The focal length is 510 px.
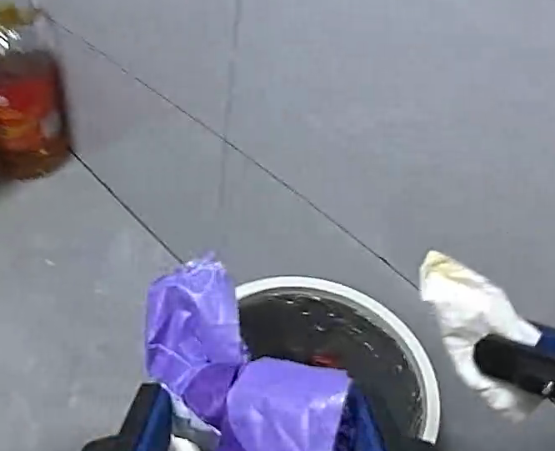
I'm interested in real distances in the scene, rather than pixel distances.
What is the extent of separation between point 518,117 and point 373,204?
0.596ft

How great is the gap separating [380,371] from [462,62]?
324 millimetres

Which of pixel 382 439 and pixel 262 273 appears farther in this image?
pixel 262 273

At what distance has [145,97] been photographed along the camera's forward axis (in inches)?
27.84

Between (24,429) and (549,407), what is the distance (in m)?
0.656

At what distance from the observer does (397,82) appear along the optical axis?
0.402 m

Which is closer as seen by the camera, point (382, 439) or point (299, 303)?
point (382, 439)

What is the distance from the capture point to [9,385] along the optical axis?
2.140 feet

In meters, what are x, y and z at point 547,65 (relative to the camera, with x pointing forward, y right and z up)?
(0.302, 0.183, 0.111)

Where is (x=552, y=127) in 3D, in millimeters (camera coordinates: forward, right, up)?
(320, 194, 71)

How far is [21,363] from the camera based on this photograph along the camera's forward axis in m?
0.681

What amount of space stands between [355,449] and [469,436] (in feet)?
1.654

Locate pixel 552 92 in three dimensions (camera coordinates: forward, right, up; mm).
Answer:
(309, 189, 94)

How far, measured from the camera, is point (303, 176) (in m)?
0.543

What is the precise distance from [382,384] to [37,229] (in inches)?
26.73

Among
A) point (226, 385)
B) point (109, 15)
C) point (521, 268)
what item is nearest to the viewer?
point (226, 385)

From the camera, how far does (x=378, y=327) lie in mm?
510

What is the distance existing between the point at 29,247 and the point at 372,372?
0.641m

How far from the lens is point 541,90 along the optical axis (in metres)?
0.314

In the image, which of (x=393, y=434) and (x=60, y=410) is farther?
(x=60, y=410)

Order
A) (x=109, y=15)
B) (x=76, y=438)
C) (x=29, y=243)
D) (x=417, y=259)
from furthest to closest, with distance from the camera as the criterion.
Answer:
(x=29, y=243), (x=109, y=15), (x=76, y=438), (x=417, y=259)

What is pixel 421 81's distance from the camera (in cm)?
38.5

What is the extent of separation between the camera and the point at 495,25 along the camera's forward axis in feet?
1.038
